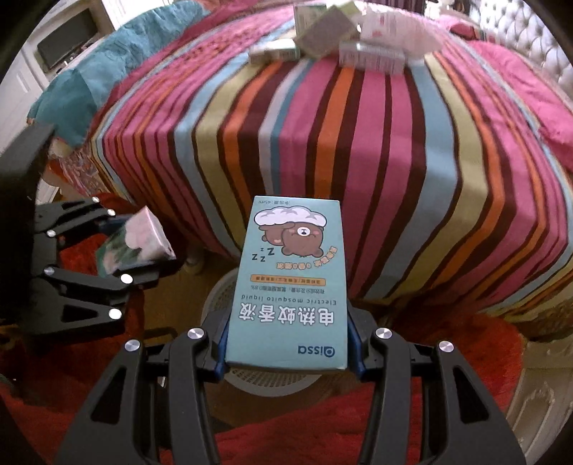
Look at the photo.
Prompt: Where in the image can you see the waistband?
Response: I can't spot any waistband.

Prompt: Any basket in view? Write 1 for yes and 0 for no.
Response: 1

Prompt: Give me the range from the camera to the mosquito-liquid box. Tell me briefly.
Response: Approximately 8.8 centimeters.

